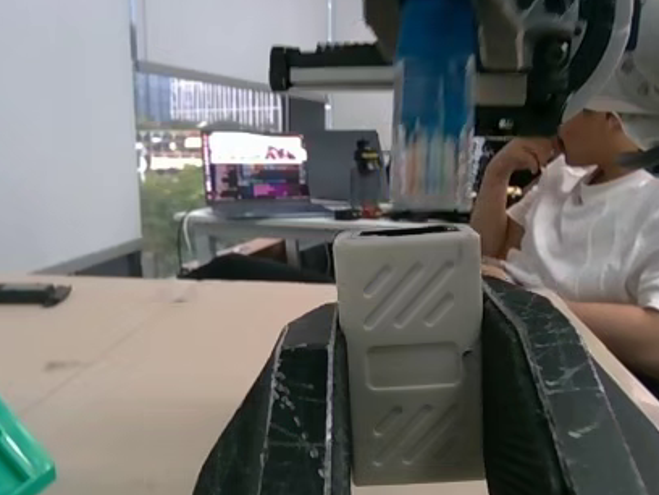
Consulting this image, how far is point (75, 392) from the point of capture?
399 millimetres

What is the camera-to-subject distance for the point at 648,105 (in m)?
0.231

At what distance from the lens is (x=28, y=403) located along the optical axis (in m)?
0.383

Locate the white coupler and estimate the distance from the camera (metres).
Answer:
(407, 350), 0.083 metres

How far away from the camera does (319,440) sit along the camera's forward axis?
6.2cm

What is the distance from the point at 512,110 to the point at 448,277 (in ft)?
0.263

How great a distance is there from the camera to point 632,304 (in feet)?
2.987

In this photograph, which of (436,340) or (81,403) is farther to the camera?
(81,403)

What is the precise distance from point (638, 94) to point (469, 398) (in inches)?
7.43

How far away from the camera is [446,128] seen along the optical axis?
0.280 ft

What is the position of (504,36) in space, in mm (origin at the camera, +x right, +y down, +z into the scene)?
(25, -30, 92)

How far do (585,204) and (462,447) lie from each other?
0.969 m

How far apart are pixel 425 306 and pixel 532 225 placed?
3.245 feet

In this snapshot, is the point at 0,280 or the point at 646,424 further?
the point at 0,280

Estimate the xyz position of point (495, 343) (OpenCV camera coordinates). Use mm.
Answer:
(20, 12, 78)

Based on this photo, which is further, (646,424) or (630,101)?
(630,101)

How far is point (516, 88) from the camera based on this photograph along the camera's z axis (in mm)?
141

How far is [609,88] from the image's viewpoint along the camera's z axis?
0.724ft

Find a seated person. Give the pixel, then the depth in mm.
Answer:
(609, 238), 938 mm
